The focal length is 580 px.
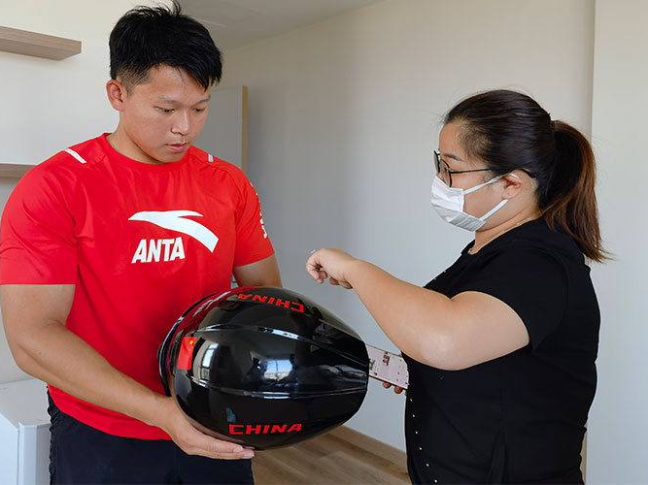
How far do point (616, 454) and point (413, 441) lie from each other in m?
1.43

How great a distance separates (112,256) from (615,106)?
1941 mm

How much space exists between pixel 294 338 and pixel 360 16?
2.95 metres

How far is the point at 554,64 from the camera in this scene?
266 centimetres

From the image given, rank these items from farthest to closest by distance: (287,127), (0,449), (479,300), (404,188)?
(287,127)
(404,188)
(0,449)
(479,300)

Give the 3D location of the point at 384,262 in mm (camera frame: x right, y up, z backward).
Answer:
(359, -119, -3492)

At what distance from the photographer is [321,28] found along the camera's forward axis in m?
3.85

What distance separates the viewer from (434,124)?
10.4 ft

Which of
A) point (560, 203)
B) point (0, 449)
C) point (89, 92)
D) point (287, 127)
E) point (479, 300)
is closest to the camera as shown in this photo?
point (479, 300)

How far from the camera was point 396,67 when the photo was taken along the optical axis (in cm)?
339

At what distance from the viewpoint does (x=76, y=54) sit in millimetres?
2063

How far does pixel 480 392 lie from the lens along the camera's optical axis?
3.68ft

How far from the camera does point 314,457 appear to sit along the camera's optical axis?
11.1 ft

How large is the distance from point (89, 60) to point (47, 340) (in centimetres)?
137

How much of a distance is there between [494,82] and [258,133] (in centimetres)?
201

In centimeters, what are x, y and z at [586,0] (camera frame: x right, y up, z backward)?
(113, 104, -254)

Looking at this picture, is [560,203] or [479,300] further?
[560,203]

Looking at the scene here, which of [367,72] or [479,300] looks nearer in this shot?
[479,300]

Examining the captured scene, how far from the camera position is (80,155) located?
4.28 ft

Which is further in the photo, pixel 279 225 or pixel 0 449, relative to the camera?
pixel 279 225

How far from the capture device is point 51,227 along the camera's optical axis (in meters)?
1.19

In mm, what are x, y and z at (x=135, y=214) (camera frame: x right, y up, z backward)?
(-422, 62, -1301)

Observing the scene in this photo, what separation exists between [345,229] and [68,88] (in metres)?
2.02
